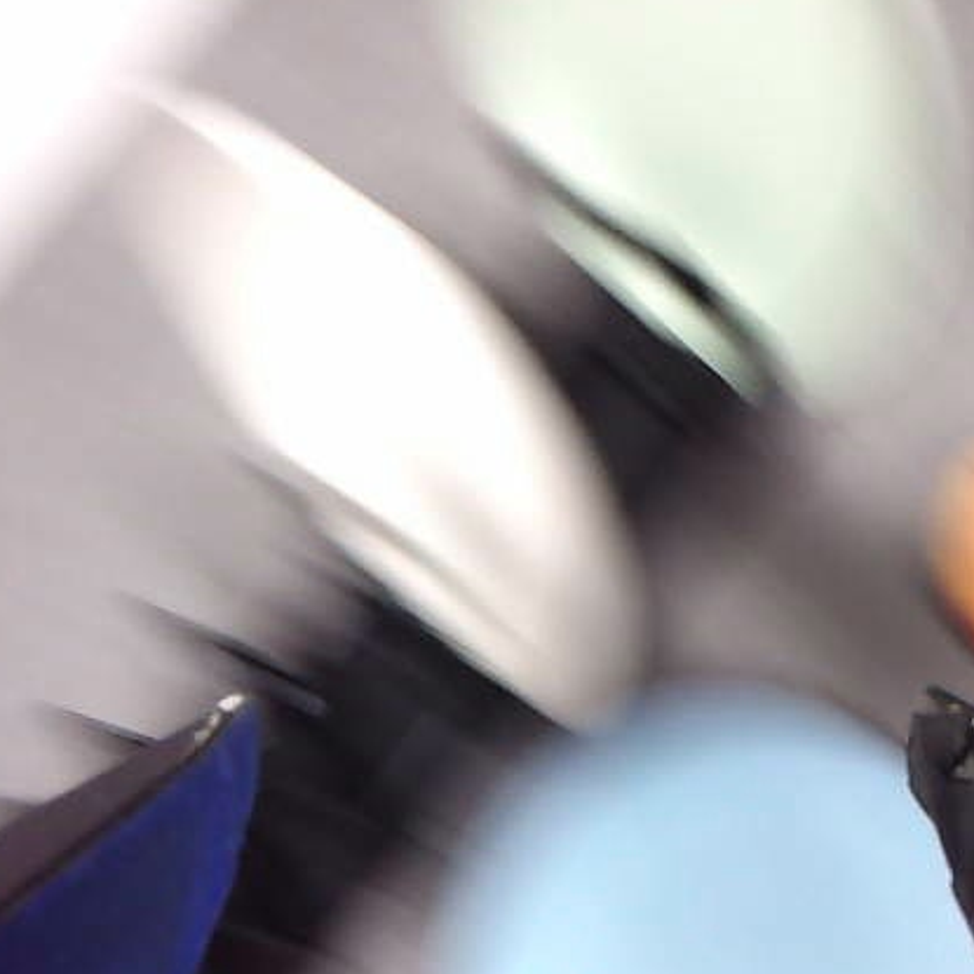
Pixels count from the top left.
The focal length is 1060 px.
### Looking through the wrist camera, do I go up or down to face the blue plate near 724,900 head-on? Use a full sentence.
In the camera picture, the vertical way to aim at the blue plate near 724,900 is down.

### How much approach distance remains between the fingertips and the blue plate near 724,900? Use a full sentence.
The fingertips would come level with the blue plate near 724,900 after a forward move of 172 millimeters.

